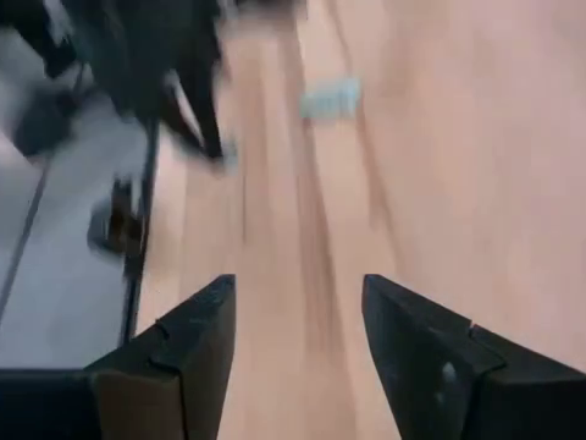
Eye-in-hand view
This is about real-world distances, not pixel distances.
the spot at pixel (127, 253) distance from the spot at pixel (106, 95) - 7.4 inches
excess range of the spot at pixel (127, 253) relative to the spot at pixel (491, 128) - 2.3 inches
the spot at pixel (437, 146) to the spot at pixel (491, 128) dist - 1.5 inches
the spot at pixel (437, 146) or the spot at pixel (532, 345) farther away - the spot at pixel (437, 146)
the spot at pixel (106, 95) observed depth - 8.3 inches
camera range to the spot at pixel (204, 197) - 15.2 inches
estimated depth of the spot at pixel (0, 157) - 97.3 inches
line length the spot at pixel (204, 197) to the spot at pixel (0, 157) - 111.3 inches
